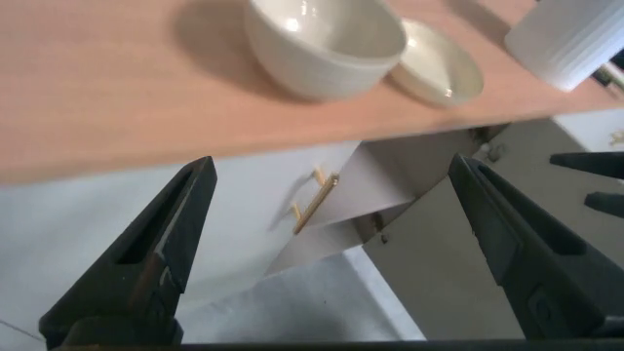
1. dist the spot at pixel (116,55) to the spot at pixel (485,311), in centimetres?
approximately 82.1 cm
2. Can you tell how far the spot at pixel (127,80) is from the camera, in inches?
approximately 8.3 in
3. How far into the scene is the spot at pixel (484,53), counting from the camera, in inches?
approximately 21.0 in
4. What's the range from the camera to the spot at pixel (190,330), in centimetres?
approximately 79.7 cm
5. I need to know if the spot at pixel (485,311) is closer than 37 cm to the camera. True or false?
false
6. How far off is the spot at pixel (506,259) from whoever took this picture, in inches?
approximately 3.6 in
